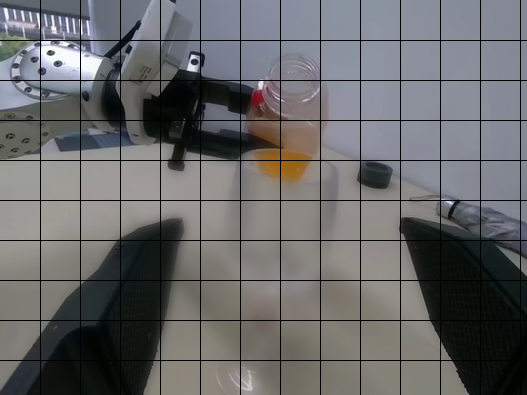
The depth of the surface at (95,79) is 9.6 in.
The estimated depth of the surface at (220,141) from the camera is 9.6 in.
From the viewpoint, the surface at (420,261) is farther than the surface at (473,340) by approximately 0.9 in.
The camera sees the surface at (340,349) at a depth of 11.3 in.
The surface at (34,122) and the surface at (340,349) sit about 12.4 in from each other.
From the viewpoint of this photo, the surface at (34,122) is 9.7 in away.
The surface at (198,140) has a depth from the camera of 9.8 in.
